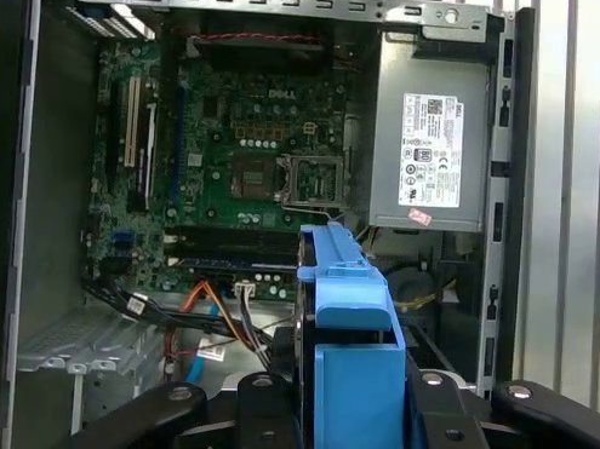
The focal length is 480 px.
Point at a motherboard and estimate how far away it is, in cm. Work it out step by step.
Pixel: (220, 157)
Edge pixels: (93, 162), (346, 183)
Size in the image = sqrt((346 - 93)**2 + (183 - 162)**2) = 254 px
Physical size ~ 24.6 cm
Depth = focal length * physical size / size in the image = 480 * 24.6 / 254 = 46.5 cm
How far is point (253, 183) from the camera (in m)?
0.47
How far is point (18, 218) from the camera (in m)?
0.32
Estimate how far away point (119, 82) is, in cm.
46.4
